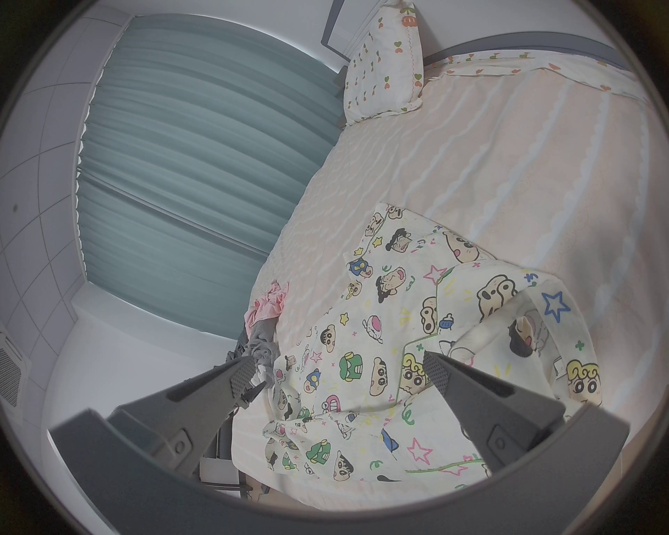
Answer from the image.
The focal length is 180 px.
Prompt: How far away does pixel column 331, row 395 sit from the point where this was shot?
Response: 10.9 inches

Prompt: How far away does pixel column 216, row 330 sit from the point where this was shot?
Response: 86.6 inches

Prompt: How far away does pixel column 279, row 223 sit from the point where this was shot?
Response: 62.9 inches

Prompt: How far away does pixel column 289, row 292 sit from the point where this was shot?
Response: 25.6 inches

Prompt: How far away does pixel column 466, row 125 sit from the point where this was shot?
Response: 8.7 inches

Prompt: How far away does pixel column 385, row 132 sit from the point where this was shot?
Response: 18.6 inches

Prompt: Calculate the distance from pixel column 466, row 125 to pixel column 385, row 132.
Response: 12.4 inches

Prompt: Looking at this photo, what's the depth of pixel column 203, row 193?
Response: 49.9 inches

